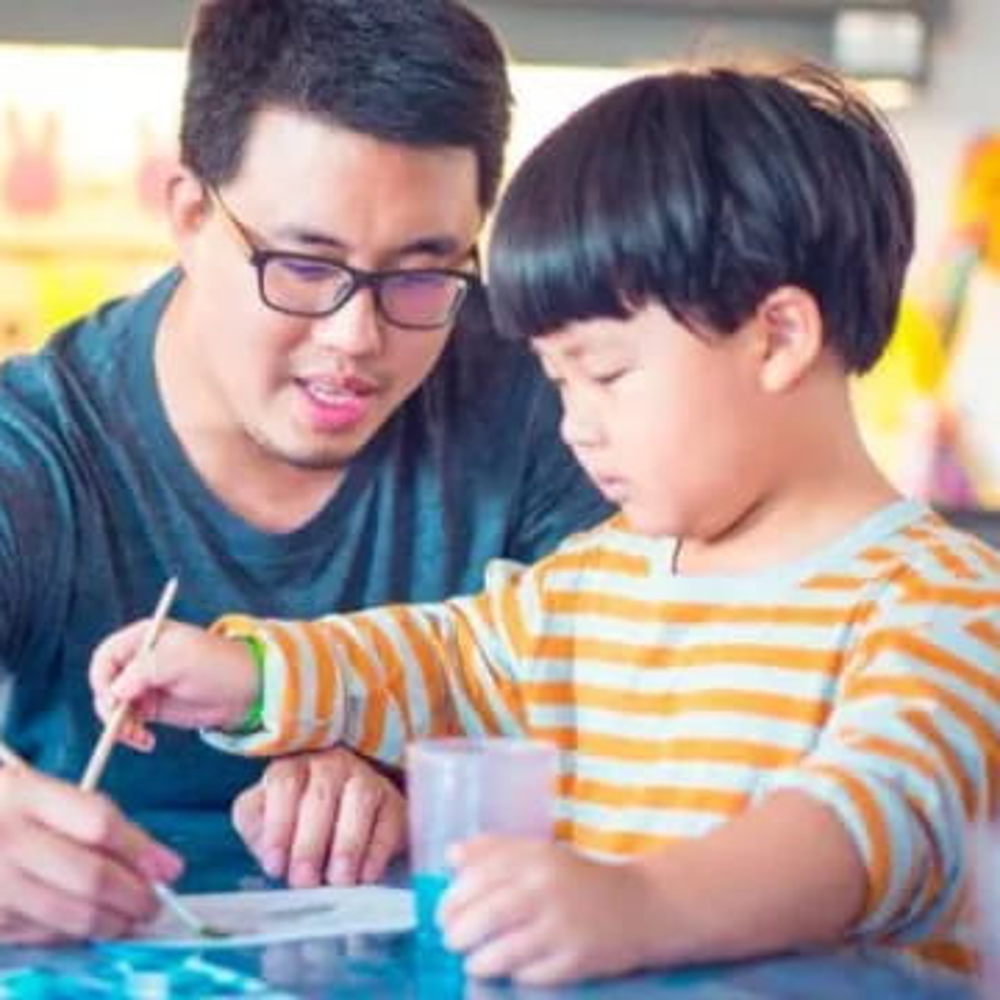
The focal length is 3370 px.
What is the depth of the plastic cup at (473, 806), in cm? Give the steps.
Edges: (436, 738), (436, 947)
True size: about 8.9 cm
Apparent size = 947 - 738 = 209 px
Depth = focal length * true size / apparent size = 3370 * 8.9 / 209 = 143.5 cm
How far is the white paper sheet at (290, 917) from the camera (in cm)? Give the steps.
Edges: (140, 931), (414, 920)
True size: about 12.8 cm
Apparent size = sqrt((414 - 140)^2 + (931 - 920)^2) = 274 px
Depth = focal length * true size / apparent size = 3370 * 12.8 / 274 = 157.4 cm
